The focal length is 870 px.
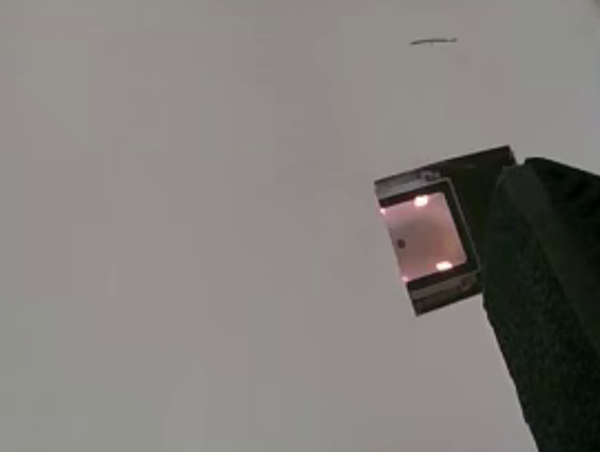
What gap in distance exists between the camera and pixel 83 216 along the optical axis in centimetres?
35.1

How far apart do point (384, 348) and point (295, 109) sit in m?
0.109

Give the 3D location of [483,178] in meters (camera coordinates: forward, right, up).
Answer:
(0.400, 0.083, 0.022)

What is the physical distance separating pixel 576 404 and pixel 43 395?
282 mm

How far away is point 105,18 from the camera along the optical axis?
1.195 ft

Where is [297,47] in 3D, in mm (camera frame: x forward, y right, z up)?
(385, -1, 81)

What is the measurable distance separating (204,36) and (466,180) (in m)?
0.134

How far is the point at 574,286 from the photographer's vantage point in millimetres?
94

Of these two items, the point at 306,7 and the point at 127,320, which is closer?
the point at 127,320

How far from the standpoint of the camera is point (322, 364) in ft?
1.212

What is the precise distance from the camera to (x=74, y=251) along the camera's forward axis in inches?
13.74

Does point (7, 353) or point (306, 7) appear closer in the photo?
point (7, 353)

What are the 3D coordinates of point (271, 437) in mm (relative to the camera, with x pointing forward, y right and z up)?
(360, -12, -84)

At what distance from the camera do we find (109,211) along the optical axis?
35.4cm

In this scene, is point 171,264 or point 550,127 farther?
point 550,127

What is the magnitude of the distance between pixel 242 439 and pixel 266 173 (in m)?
0.109

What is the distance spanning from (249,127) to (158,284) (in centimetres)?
7.8

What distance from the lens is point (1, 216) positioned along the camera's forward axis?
0.343 m

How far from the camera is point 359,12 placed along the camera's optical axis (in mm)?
396

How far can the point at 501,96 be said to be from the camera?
16.07 inches

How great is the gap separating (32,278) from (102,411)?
2.32 inches
